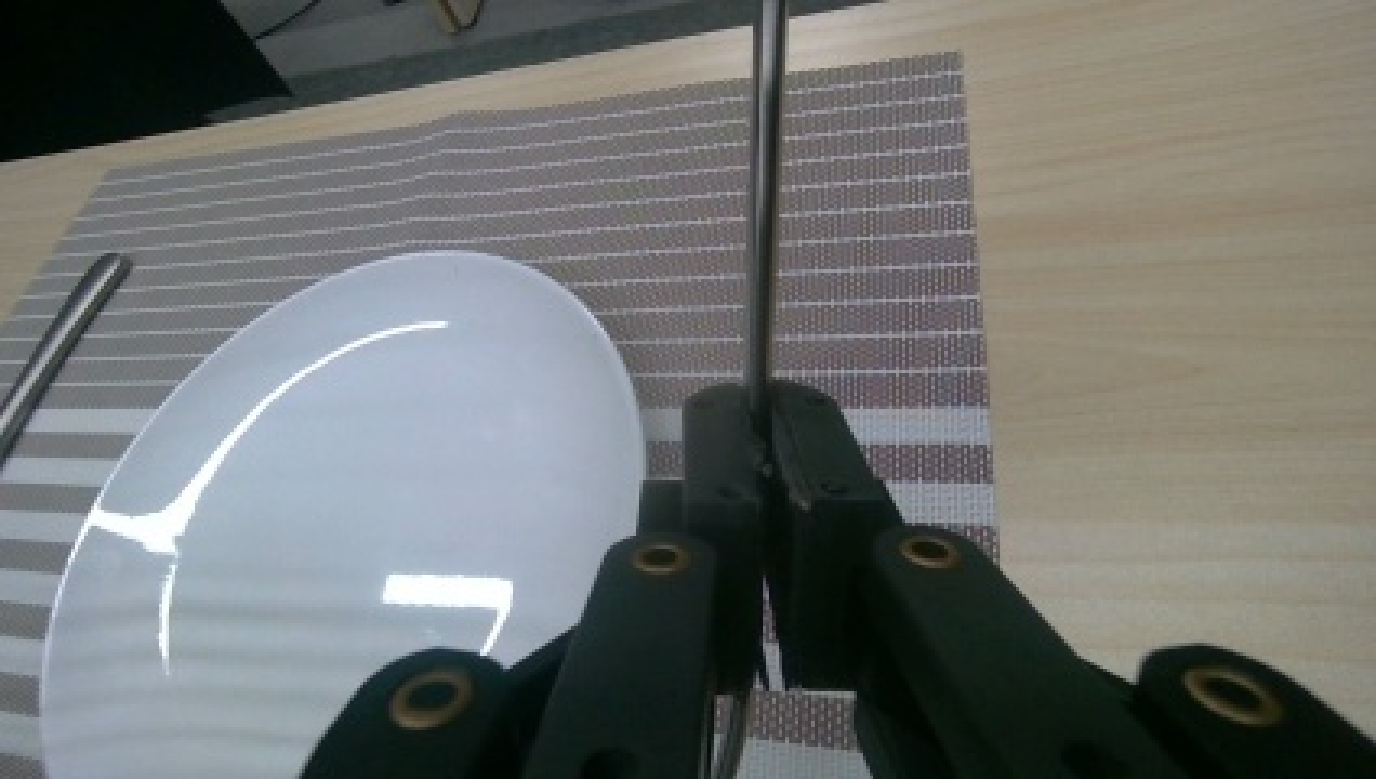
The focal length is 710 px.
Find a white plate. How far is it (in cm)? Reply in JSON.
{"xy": [365, 507], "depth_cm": 22.8}
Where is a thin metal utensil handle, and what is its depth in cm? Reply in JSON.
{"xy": [108, 271], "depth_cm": 33.4}
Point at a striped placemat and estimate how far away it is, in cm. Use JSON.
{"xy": [589, 189], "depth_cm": 28.1}
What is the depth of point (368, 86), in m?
1.543
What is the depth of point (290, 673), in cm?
20.7
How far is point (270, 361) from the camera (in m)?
0.262
